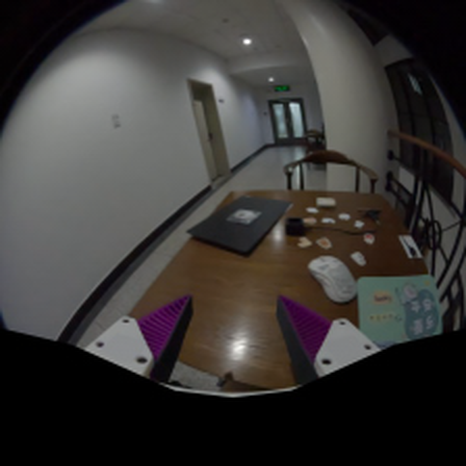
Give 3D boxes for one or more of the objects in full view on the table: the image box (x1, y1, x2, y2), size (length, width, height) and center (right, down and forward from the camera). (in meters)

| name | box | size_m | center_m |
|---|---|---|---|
| white computer mouse | [308, 256, 358, 304] | [0.109, 0.062, 0.043] | [0.193, 0.091, 0.304] |

